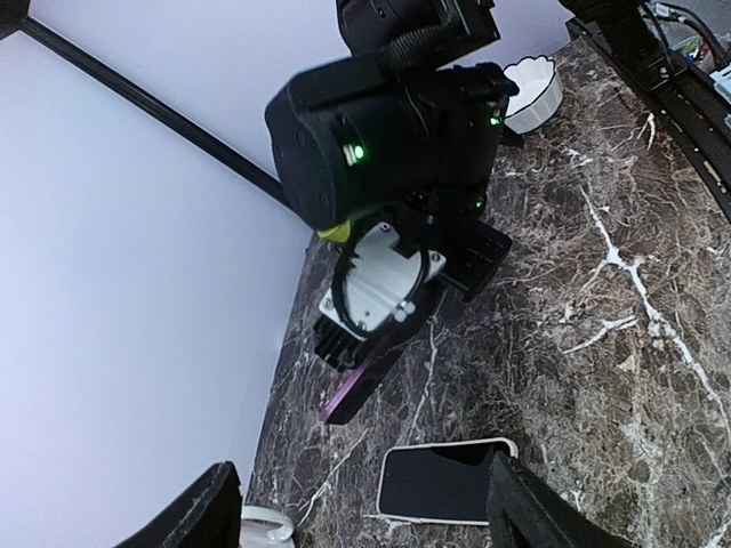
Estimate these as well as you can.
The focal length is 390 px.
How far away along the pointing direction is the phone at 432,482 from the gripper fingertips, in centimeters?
15.4
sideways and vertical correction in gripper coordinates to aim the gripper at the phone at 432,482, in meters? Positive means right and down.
0.066, 0.217
